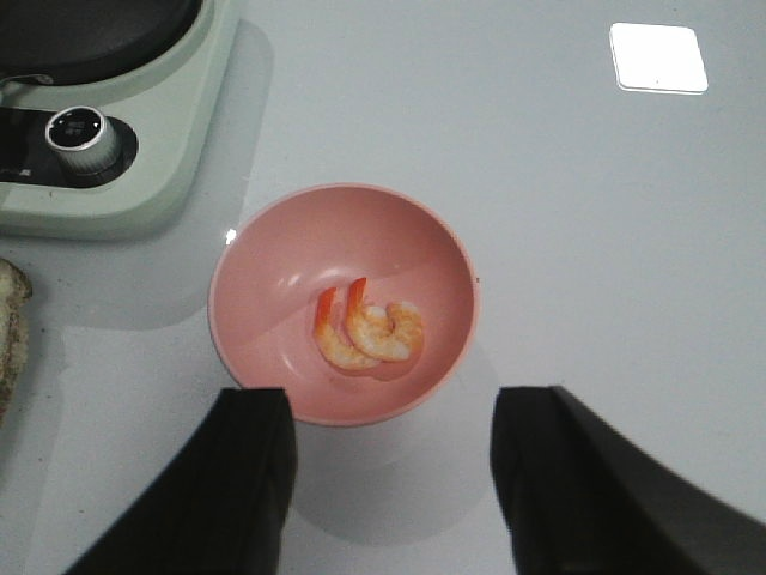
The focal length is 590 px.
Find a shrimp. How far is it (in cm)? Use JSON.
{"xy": [344, 356], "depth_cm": 33.1}
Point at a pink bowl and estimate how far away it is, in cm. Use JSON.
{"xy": [326, 236], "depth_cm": 34.8}
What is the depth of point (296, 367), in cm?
33.2
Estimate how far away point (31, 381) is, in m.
0.34
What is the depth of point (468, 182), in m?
0.40
